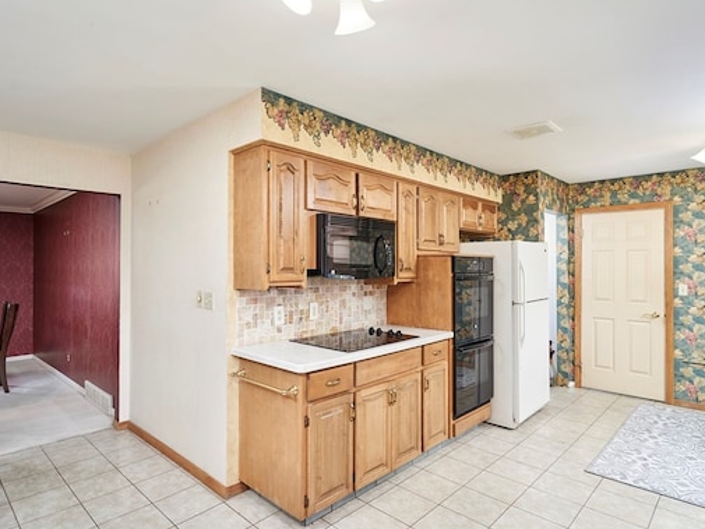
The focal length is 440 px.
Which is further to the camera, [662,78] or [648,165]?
[648,165]

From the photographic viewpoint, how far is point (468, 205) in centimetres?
460

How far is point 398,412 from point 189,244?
188 centimetres

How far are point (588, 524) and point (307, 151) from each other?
107 inches

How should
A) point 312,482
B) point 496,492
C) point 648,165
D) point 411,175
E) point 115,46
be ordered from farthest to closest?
point 648,165 → point 411,175 → point 496,492 → point 312,482 → point 115,46

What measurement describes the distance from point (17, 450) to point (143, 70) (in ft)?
10.3

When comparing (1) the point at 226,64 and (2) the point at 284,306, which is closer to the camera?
(1) the point at 226,64

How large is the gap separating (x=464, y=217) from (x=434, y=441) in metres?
2.21

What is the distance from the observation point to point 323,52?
2128 mm

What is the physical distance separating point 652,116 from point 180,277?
11.6 ft

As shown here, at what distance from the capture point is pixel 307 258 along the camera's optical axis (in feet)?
9.25

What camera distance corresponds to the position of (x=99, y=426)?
385 centimetres

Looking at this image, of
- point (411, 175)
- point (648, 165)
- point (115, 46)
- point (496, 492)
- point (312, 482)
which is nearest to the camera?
point (115, 46)

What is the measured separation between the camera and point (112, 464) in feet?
10.2

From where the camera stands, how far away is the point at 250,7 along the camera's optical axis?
1.73 m

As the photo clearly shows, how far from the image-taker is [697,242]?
4.78m

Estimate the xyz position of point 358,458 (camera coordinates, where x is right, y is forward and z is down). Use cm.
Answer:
(3, 267, 117)

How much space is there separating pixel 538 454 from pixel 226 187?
9.98 feet

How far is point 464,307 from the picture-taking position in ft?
12.1

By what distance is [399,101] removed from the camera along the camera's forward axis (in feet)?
9.16

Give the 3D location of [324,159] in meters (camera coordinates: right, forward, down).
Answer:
(-0.20, 2.95, -0.71)

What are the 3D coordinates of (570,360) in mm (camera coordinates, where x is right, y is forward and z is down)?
(2599, 5453, 1152)
